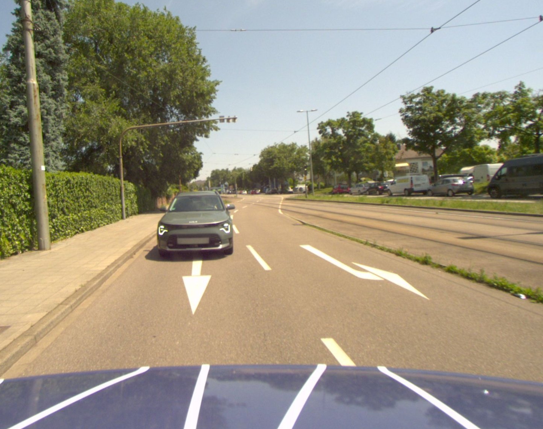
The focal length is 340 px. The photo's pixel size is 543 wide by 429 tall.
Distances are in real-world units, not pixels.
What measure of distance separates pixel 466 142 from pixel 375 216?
60.9 feet

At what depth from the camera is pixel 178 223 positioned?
773 cm

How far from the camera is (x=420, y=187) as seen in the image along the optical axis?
34.6m

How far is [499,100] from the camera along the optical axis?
85.1ft

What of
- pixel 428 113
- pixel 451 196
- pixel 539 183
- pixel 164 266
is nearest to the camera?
pixel 164 266

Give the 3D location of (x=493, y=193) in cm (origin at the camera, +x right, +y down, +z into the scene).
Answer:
(1394, -147, 2565)

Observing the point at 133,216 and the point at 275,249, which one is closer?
the point at 275,249

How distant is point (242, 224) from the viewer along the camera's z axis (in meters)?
18.3

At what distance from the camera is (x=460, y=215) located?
16.9 m

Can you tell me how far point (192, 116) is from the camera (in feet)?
86.8

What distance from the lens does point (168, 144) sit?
25164mm

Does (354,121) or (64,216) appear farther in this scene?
(354,121)

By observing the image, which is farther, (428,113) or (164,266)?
(428,113)

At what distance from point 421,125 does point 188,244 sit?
32.2m

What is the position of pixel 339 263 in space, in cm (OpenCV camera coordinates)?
(146, 113, 866)

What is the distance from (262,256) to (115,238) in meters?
5.76

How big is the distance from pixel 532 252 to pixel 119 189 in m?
17.1

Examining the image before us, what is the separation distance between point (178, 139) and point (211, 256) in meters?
21.9

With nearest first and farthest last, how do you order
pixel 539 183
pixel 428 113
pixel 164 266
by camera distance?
pixel 164 266
pixel 539 183
pixel 428 113

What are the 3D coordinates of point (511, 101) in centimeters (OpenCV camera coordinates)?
(1515, -749, 2562)

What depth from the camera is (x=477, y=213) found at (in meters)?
16.8

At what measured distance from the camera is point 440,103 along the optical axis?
34.8 m

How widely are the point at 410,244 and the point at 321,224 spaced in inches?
262
